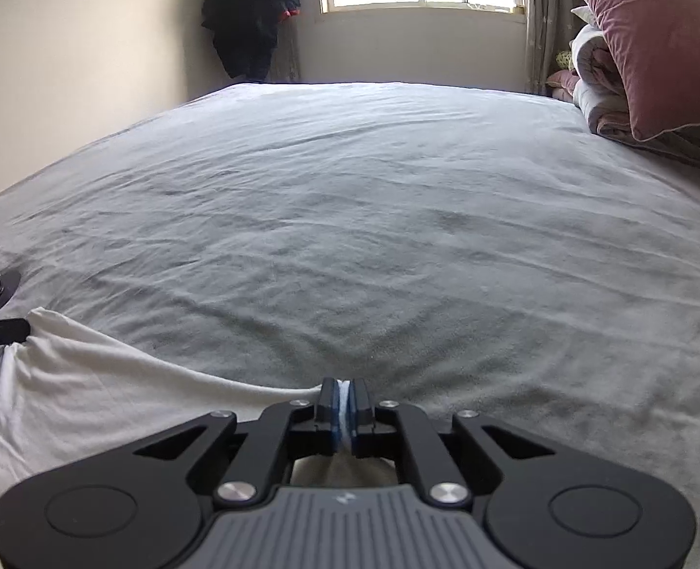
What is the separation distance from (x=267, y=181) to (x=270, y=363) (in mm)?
267

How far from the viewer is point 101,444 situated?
4.83 inches

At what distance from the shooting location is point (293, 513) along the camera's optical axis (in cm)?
4.8

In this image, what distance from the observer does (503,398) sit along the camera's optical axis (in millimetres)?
144

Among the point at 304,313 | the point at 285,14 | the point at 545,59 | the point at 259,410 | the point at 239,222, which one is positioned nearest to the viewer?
the point at 259,410

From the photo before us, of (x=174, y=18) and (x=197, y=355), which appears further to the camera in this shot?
(x=174, y=18)

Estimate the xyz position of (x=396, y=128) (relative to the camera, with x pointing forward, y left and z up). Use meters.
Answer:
(0.571, -0.079, 0.264)

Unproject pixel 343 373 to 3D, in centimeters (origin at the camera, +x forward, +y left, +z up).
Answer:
(16.6, 0.3, -4.1)

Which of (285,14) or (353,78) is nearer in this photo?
(285,14)

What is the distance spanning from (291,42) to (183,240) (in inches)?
100.30

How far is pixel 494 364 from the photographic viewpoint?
161mm

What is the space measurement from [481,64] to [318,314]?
234.9 centimetres

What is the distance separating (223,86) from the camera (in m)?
2.078

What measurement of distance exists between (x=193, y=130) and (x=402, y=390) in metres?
0.829

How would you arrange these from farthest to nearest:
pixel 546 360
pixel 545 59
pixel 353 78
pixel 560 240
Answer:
1. pixel 353 78
2. pixel 545 59
3. pixel 560 240
4. pixel 546 360

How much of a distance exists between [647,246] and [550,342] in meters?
0.193

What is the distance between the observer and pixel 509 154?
446 millimetres

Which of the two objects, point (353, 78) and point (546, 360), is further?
point (353, 78)

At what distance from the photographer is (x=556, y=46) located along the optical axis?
1499 mm

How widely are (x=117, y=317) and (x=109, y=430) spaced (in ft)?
0.332

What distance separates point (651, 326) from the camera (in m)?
0.170

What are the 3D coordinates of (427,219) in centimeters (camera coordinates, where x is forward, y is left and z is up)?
(29.0, -6.3, 5.3)

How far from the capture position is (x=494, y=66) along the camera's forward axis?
1851mm
